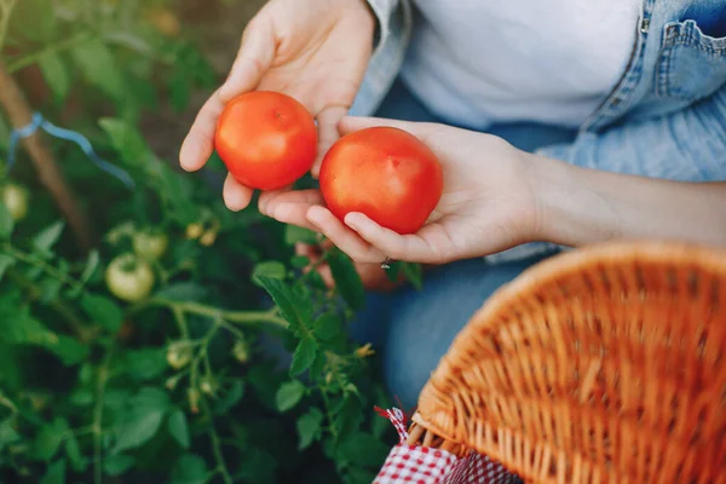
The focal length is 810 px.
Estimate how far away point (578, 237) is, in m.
0.485
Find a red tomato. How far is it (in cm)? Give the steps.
Pixel: (382, 178)
Edges: (322, 163), (441, 192)
Span in pixels = √((441 - 322)² + (192 - 163)²) = 122 px
Actual span ≈ 6.8 cm
Distance = focal length · actual span / span in pixels = 810 · 6.8 / 122 = 45.1 cm
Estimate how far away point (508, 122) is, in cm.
58.7
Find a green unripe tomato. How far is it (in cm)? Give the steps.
Pixel: (130, 277)
Edges: (110, 263), (148, 294)
Span in pixels = √((148 - 110)² + (294 - 263)²) = 49 px
Actual span ≈ 3.5 cm
Distance = focal length · actual span / span in pixels = 810 · 3.5 / 49 = 57.9 cm
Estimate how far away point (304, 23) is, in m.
0.515
